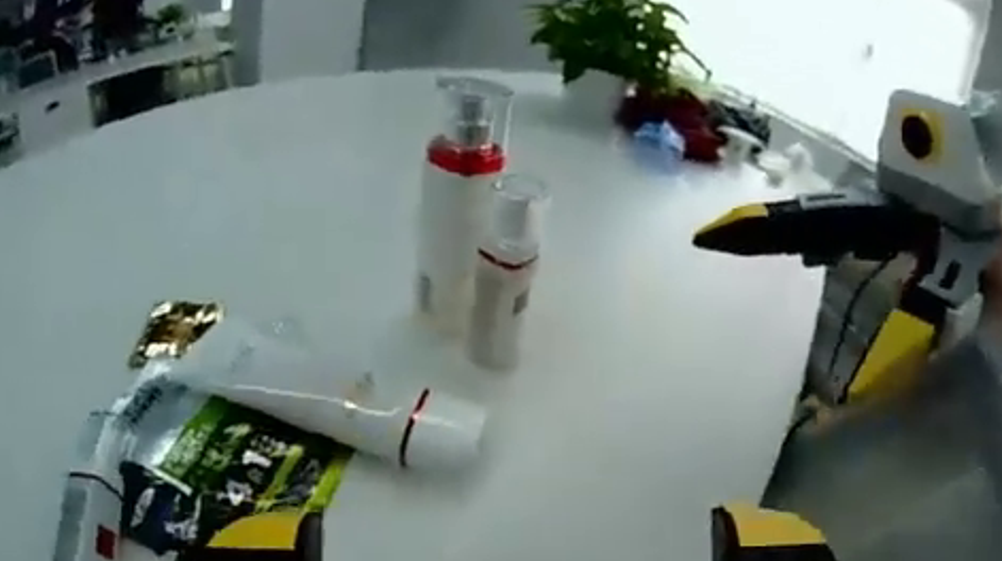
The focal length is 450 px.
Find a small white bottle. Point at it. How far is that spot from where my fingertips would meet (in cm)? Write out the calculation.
Where the fingertips would meet: at (493, 494), depth ≈ 12.4 cm
Small white bottle: at (509, 253), depth ≈ 24.1 cm
Forward = object depth − fingertip depth = 24.1 − 12.4 = 11.7 cm
Right of the fingertips ≈ 0.6 cm
Down from the fingertips ≈ -8.7 cm
Straight-line distance = √(forward² + right² + down²) = √(11.7² + 0.6² + (-8.7)²) = 14.6 cm
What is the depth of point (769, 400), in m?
0.32
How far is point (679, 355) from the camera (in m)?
0.34
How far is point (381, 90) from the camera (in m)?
0.88
